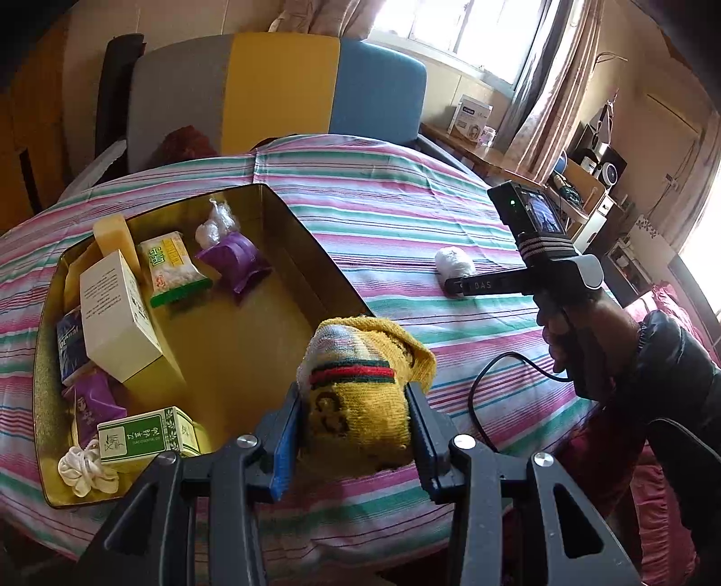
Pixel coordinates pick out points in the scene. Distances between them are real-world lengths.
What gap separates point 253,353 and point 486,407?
215 mm

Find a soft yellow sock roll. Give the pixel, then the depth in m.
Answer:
(361,383), 0.090 m

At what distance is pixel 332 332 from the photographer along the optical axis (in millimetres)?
107

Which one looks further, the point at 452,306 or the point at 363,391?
the point at 452,306

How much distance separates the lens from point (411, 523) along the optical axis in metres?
0.158

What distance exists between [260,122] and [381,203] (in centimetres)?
66.9

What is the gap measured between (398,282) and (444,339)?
0.277 ft

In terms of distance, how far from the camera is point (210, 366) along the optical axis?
0.657 feet

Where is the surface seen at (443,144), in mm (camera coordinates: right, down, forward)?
(426, -816, 1100)

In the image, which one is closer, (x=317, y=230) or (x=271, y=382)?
(x=271, y=382)

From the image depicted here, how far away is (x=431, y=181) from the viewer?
1.773 feet

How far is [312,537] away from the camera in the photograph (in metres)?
0.140

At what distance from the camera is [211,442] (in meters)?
0.164

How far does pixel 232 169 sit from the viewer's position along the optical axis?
412mm

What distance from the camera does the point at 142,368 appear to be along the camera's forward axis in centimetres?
17.9

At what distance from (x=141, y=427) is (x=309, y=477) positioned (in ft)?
0.389

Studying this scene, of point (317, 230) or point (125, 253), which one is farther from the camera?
point (317, 230)

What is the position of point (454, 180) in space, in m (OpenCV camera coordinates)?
(0.239, -0.321, 0.580)
